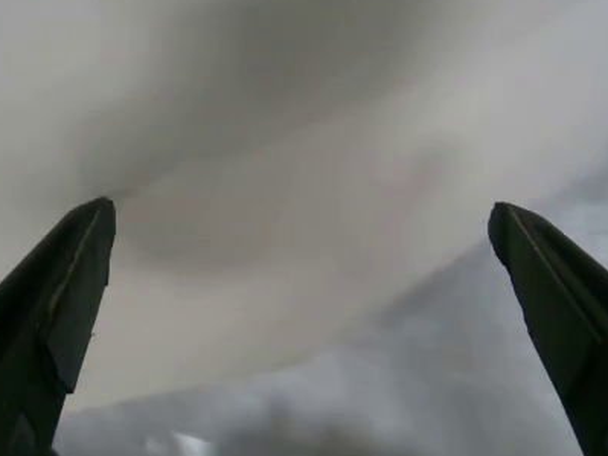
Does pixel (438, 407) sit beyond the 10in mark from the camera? Yes
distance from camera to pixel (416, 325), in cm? Depth: 67.9cm.
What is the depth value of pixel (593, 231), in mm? 629mm or so.
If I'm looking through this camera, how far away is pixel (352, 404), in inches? 26.9in, roughly.
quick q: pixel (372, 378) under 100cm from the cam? Yes
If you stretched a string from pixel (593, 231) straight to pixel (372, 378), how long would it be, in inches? They're about 13.1in apart.
